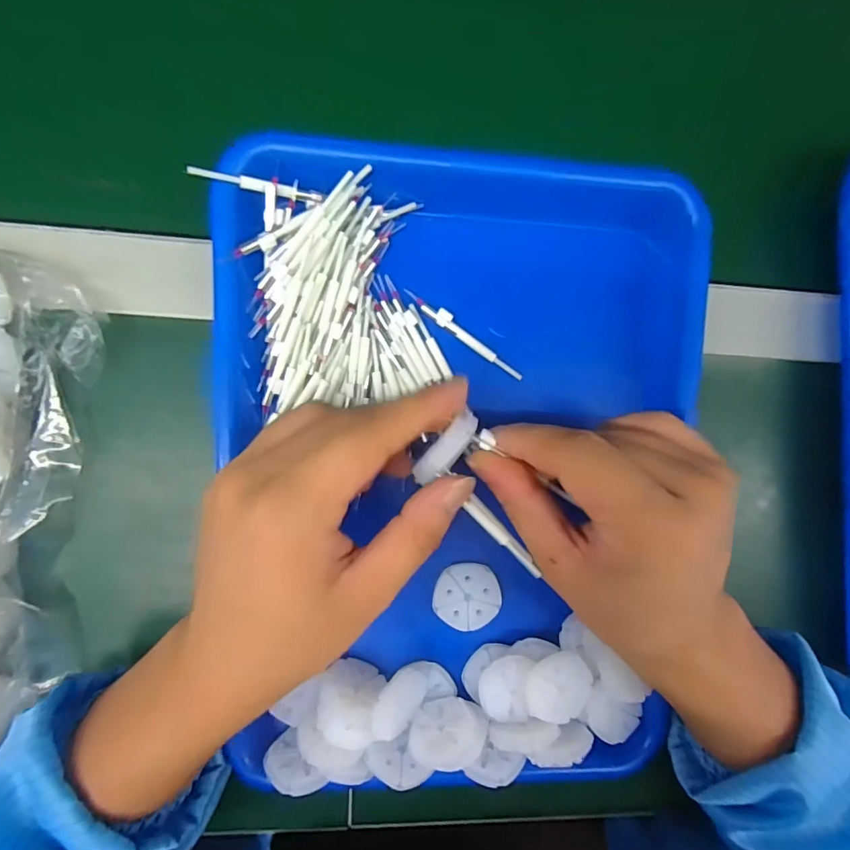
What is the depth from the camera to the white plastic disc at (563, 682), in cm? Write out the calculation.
Edge pixels: (559, 650), (559, 724)
True span across the view ≈ 4.0 cm
Span in the image = 724 − 650 = 74 px
Focal length ≈ 480 px
Distance = focal length × true span ÷ span in the image = 480 × 4.0 ÷ 74 = 25.9 cm
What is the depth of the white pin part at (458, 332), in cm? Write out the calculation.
Edge pixels: (411, 295), (521, 374)
True span across the view ≈ 7.3 cm
Span in the image = √((521 − 411)² + (374 − 295)²) = 135 px
Distance = focal length × true span ÷ span in the image = 480 × 7.3 ÷ 135 = 26.0 cm
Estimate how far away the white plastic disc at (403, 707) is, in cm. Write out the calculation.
Edge pixels: (419, 668), (375, 741)
True span across the view ≈ 4.6 cm
Span in the image = √((419 − 375)² + (741 − 668)²) = 85 px
Distance = focal length × true span ÷ span in the image = 480 × 4.6 ÷ 85 = 26.0 cm
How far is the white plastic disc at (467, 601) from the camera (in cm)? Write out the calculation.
Edge pixels: (431, 599), (502, 599)
True span across the view ≈ 4.1 cm
Span in the image = 502 − 431 = 71 px
Distance = focal length × true span ÷ span in the image = 480 × 4.1 ÷ 71 = 27.7 cm
